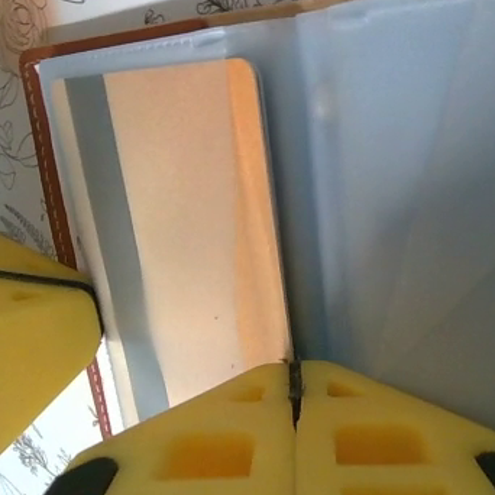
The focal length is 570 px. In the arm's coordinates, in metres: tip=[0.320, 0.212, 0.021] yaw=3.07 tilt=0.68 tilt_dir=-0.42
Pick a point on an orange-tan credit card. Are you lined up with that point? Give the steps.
Orange-tan credit card: pixel (190, 219)
Going straight down, the gripper lands at: (302, 384)
Error right in the picture ≈ -0.025 m
Error up in the picture ≈ 0.024 m
Picture right, in the arm's axes = (cos(yaw), sin(yaw)) = (cos(3.07), sin(3.07)) = (-0.997, 0.072)
Picture up, in the arm's axes = (-sin(yaw), cos(yaw)) = (-0.072, -0.997)
Move = error right × picture right + error up × picture up = -0.025 × (-0.997, 0.072) + 0.024 × (-0.072, -0.997) = (0.023, -0.026) m
New position = tip + move = (0.320, 0.212) + (0.023, -0.026) = (0.343, 0.186) m
Distance to move = √(0.023² + (-0.026)²) = 0.035 m
Lined up (within 0.02 m)? 0.035 ≥ 0.02, so no
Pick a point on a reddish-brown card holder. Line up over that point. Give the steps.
Reddish-brown card holder: pixel (38, 139)
Going straight down, the gripper lands at: (302, 384)
Error right in the picture ≈ -0.081 m
Error up in the picture ≈ 0.034 m
Picture right, in the arm's axes = (cos(yaw), sin(yaw)) = (cos(3.07), sin(3.07)) = (-0.997, 0.072)
Picture up, in the arm's axes = (-sin(yaw), cos(yaw)) = (-0.072, -0.997)
Move = error right × picture right + error up × picture up = -0.081 × (-0.997, 0.072) + 0.034 × (-0.072, -0.997) = (0.078, -0.040) m
New position = tip + move = (0.320, 0.212) + (0.078, -0.040) = (0.398, 0.172) m
Distance to move = √(0.078² + (-0.040)²) = 0.088 m
Lined up to begin with (within 0.02 m)? 0.088 ≥ 0.02, so no
